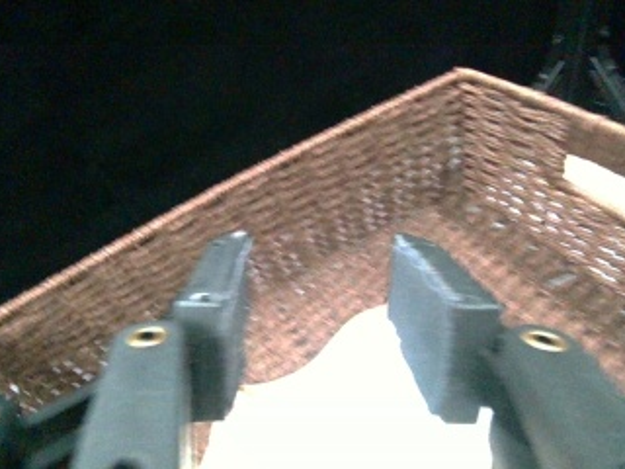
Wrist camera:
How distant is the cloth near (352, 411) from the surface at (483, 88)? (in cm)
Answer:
About 22.7 cm.
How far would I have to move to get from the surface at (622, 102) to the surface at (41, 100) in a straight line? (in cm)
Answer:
About 131.4 cm.
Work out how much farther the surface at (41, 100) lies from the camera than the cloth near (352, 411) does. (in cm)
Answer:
About 44.2 cm.
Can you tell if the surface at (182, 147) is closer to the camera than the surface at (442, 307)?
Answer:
Nope.
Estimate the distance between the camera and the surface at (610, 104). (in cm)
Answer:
About 113.6 cm.
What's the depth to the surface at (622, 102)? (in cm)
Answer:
About 111.7 cm.
